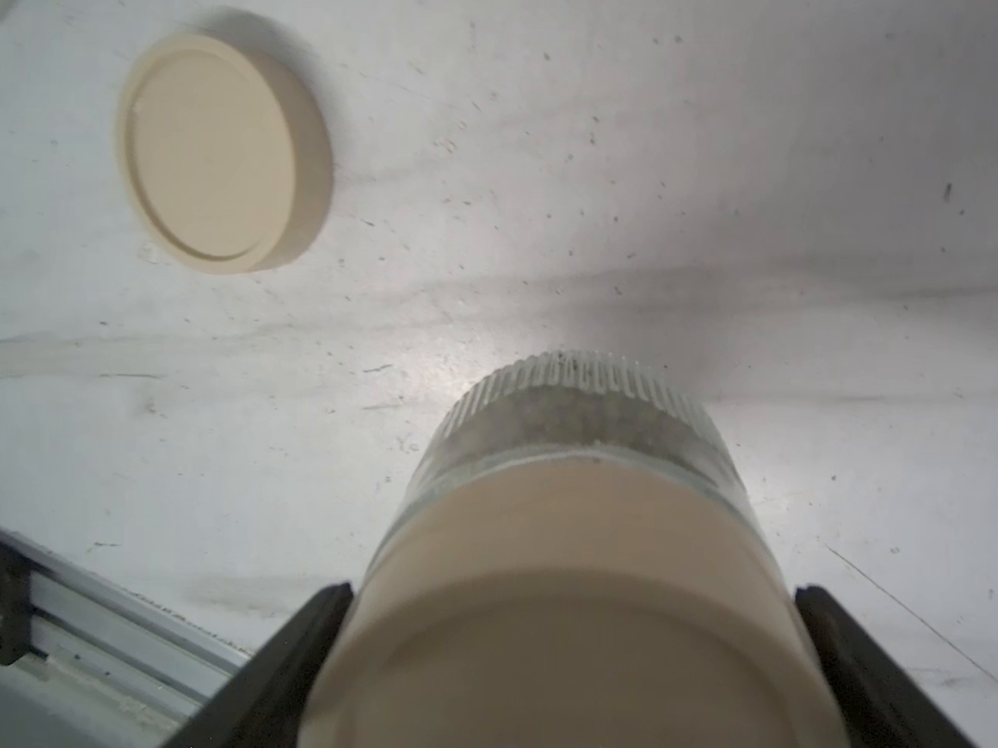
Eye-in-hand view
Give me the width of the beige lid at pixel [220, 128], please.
8.2 centimeters
